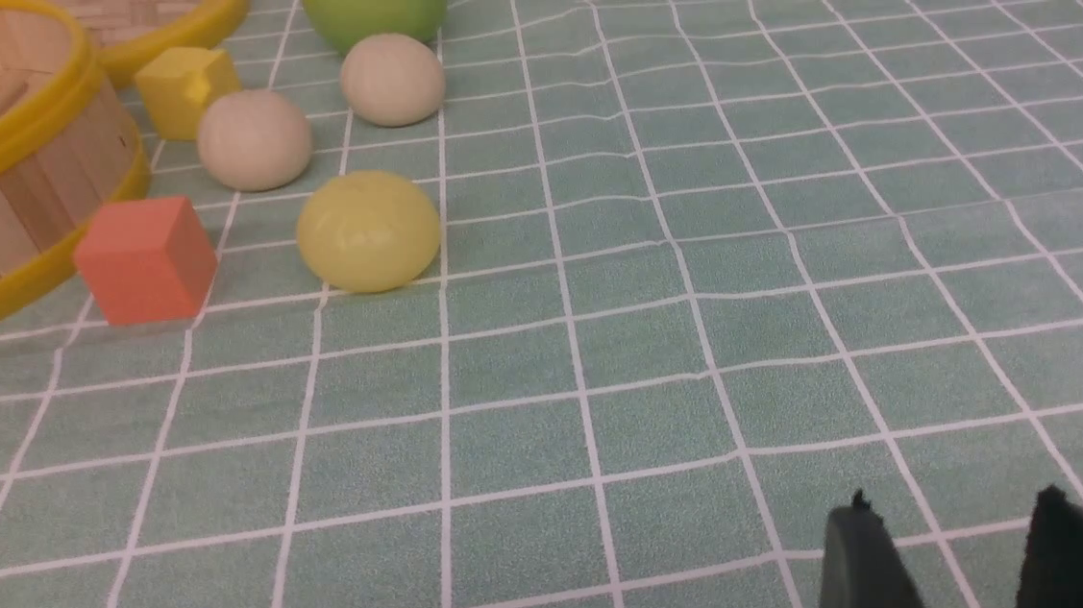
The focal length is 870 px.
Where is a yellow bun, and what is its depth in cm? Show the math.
Position in the image: (368, 231)
Endpoints: (297, 238), (439, 225)
Apparent span = sqrt((439 - 297)^2 + (238 - 225)^2) = 143 px
True span: about 5.5 cm
Distance from the camera = focal length * true span / apparent span = 870 * 5.5 / 143 = 33.5 cm
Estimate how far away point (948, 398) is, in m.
0.29
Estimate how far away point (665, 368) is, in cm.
30.8
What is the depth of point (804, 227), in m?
0.36
